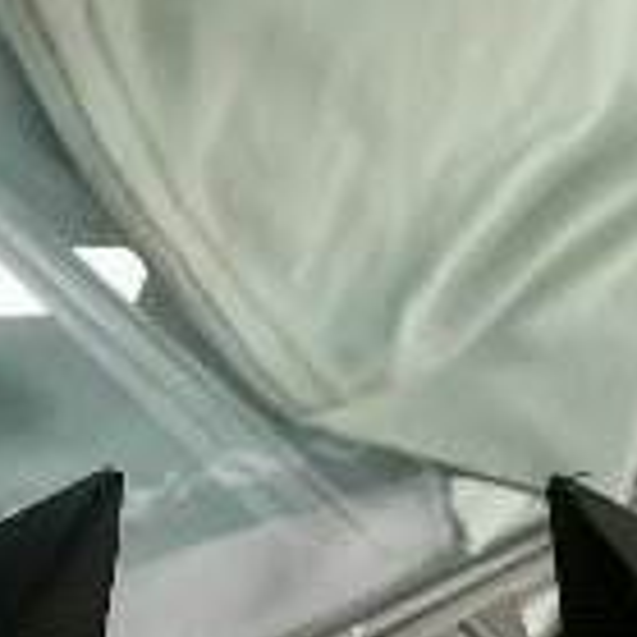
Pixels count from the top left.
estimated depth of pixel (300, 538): 277mm
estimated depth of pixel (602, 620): 100mm
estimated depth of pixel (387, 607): 361mm
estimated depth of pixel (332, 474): 269mm
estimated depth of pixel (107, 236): 163mm
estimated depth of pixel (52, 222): 151mm
